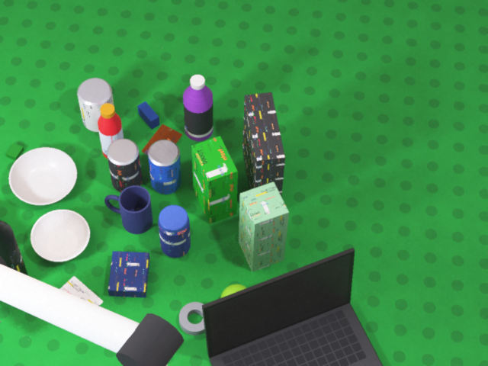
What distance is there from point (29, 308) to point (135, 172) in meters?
0.62

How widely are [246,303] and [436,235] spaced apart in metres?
0.49

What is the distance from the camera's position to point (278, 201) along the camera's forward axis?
206.5cm

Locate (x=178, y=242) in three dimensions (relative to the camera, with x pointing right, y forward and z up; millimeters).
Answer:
(-133, 2163, -119)

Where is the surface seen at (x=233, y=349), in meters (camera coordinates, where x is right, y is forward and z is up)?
(-0.020, 2.111, -0.329)

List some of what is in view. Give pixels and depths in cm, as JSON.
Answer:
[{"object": "block", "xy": [14, 152], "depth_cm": 234.0}, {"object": "can", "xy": [165, 166], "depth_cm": 220.5}]

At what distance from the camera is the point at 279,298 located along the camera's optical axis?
80.22 inches

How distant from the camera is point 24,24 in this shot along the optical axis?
254.1cm

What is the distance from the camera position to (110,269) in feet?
7.15

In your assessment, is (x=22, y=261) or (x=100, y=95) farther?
(x=100, y=95)

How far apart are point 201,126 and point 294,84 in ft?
0.88

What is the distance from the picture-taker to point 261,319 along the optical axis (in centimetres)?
206.8

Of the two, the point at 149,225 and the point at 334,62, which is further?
the point at 334,62

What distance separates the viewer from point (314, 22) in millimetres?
2561

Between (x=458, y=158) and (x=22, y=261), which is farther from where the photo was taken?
(x=458, y=158)

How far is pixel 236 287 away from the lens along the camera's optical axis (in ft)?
6.99

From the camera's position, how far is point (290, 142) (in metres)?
2.38

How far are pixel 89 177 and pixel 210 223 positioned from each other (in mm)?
287
